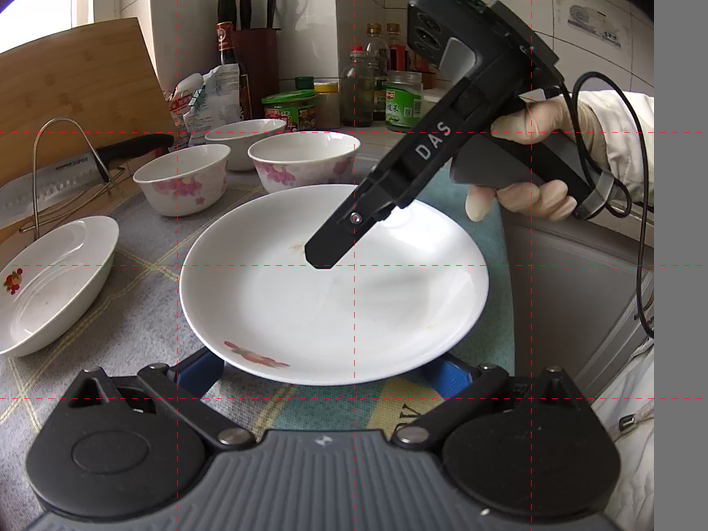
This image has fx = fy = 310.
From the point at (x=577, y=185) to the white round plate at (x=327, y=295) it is 19 cm.
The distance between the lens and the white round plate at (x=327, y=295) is 19 cm.
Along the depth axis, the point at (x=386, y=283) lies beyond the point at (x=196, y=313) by 5 cm.
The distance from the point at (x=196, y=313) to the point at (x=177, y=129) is 44 cm.
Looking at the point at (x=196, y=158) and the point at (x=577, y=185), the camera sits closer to the point at (x=577, y=185).
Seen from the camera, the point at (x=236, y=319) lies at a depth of 17 cm.
